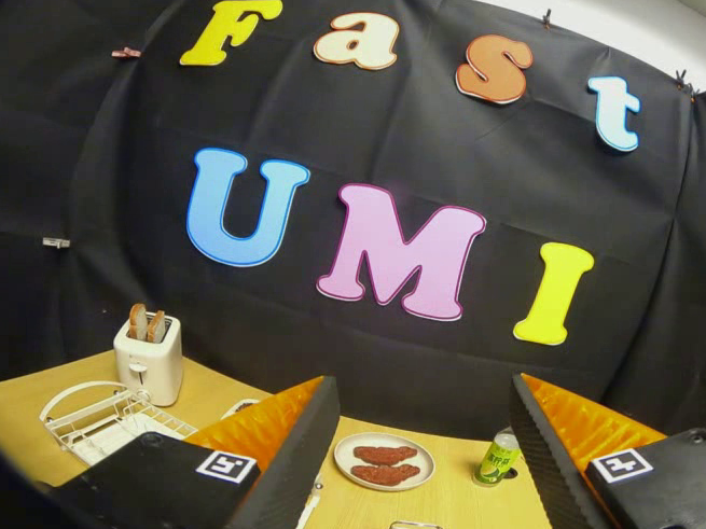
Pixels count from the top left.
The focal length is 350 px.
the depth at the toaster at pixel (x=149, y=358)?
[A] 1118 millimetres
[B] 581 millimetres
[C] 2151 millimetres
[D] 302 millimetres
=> [B] 581 millimetres
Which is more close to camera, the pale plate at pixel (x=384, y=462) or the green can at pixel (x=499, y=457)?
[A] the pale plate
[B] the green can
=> [B] the green can
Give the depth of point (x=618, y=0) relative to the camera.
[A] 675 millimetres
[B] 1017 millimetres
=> [A] 675 millimetres
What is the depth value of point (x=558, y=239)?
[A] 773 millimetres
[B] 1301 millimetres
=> [A] 773 millimetres
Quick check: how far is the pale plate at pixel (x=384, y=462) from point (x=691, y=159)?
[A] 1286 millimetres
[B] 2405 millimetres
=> [A] 1286 millimetres
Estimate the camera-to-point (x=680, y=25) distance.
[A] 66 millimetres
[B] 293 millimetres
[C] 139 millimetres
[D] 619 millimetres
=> [D] 619 millimetres
